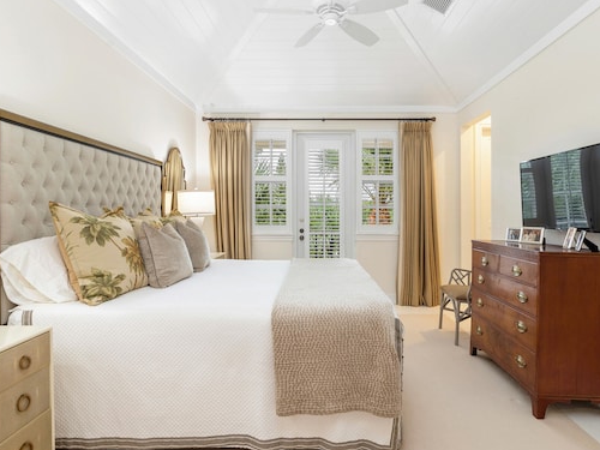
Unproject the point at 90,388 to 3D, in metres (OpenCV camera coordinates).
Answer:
(-1.00, 0.78, 1.80)

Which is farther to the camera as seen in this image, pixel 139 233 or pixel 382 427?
pixel 139 233

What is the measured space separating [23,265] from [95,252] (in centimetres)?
31

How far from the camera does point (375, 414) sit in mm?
1711

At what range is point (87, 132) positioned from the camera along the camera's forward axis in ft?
8.84

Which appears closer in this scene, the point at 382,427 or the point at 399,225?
the point at 382,427

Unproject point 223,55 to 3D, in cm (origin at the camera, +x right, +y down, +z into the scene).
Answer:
(-87, -194, 424)

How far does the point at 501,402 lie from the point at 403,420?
0.71 meters

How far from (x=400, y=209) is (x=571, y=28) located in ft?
8.64

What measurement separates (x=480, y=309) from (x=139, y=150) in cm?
329

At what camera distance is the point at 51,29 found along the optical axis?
2.34 meters

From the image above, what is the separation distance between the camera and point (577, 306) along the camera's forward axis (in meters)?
2.09

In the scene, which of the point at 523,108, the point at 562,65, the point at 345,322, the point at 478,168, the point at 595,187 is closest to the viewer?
the point at 345,322

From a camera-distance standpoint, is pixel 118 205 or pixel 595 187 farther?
pixel 118 205

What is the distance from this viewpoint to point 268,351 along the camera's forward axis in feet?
5.74

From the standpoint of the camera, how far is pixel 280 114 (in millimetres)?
4880

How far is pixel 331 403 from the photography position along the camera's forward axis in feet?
5.64

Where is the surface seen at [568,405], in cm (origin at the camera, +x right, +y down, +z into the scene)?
(172, 115, 225)

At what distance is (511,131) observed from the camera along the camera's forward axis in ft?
11.3

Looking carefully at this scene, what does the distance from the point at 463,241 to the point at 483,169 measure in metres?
1.00

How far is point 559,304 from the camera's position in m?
2.11

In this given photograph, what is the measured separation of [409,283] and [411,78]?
2.59 m

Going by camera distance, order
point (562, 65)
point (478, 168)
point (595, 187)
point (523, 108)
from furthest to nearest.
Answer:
point (478, 168)
point (523, 108)
point (562, 65)
point (595, 187)
